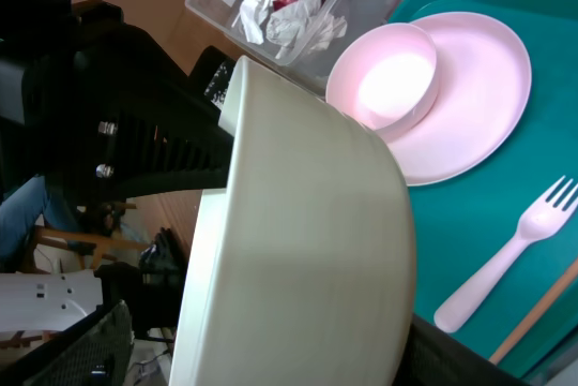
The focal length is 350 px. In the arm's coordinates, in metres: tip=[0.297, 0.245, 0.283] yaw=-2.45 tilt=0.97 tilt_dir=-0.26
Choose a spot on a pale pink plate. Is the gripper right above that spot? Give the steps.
Pale pink plate: pixel (480, 97)
Going straight down, the gripper lands at: (464, 307)
Gap right in the picture ≈ 0.044 m
Gap up in the picture ≈ 0.191 m
Picture right, in the arm's axes = (cos(yaw), sin(yaw)) = (cos(-2.45), sin(-2.45)) = (-0.770, -0.638)
Picture up, in the arm's axes = (-sin(yaw), cos(yaw)) = (0.638, -0.770)
Move = gap right · picture right + gap up · picture up = 0.044 · (-0.770, -0.638) + 0.191 · (0.638, -0.770) = (0.088, -0.175) m
New position = tip + move = (0.297, 0.245) + (0.088, -0.175) = (0.385, 0.070) m
Length of the move = √(0.088² + (-0.175)²) = 0.196 m
Lined up (within 0.02 m)? 0.196 ≥ 0.02, so no
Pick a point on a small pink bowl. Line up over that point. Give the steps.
Small pink bowl: pixel (391, 87)
Going straight down, the gripper lands at: (464, 307)
Gap right in the picture ≈ -0.036 m
Gap up in the picture ≈ 0.236 m
Picture right, in the arm's axes = (cos(yaw), sin(yaw)) = (cos(-2.45), sin(-2.45)) = (-0.770, -0.638)
Picture up, in the arm's axes = (-sin(yaw), cos(yaw)) = (0.638, -0.770)
Move = gap right · picture right + gap up · picture up = -0.036 · (-0.770, -0.638) + 0.236 · (0.638, -0.770) = (0.178, -0.159) m
New position = tip + move = (0.297, 0.245) + (0.178, -0.159) = (0.475, 0.086) m
Length of the move = √(0.178² + (-0.159)²) = 0.239 m
Lined up to begin with (within 0.02 m)? 0.239 ≥ 0.02, so no
